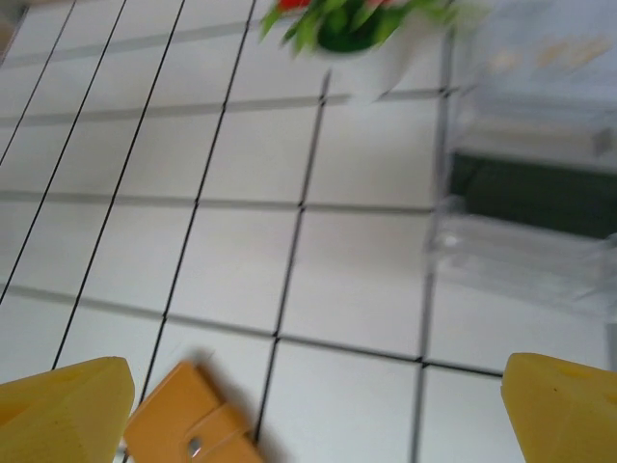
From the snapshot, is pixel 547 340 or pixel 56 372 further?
pixel 547 340

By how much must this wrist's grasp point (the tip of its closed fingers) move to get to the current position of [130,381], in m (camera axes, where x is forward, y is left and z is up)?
(0.002, 0.047, -0.002)

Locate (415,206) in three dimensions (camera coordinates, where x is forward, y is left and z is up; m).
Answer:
(0.269, -0.075, 0.020)

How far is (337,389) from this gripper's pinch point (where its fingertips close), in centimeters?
16.5

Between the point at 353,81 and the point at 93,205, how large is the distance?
0.277 m

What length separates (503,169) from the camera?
0.617ft

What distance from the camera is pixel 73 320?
334 mm

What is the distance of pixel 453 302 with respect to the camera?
0.240 m

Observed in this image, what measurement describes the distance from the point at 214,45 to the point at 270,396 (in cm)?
34.7

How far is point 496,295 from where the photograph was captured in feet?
0.765

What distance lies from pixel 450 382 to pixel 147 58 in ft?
1.450

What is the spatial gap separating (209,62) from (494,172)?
0.317 meters

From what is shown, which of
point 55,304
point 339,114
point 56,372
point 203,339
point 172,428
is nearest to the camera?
point 56,372

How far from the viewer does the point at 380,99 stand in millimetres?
309

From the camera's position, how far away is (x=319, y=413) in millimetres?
243

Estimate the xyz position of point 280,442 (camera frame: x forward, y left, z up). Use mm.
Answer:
(245, 18, -134)

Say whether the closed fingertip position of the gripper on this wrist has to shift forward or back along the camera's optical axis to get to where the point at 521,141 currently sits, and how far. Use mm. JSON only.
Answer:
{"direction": "forward", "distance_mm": 92}

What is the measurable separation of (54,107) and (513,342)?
1.751ft

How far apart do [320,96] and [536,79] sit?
0.603 ft

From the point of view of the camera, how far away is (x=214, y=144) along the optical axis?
0.351 meters

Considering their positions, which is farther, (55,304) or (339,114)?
(55,304)

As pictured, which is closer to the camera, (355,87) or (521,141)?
(521,141)

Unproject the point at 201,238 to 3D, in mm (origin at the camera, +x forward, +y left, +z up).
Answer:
(319, 89, -3)

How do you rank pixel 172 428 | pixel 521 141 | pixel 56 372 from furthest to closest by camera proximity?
1. pixel 172 428
2. pixel 521 141
3. pixel 56 372

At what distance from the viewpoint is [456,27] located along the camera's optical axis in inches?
12.12

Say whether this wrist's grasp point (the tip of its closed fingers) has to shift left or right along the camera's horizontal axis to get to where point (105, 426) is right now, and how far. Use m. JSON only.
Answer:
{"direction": "left", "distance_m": 0.047}

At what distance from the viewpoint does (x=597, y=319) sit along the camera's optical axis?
0.212 meters
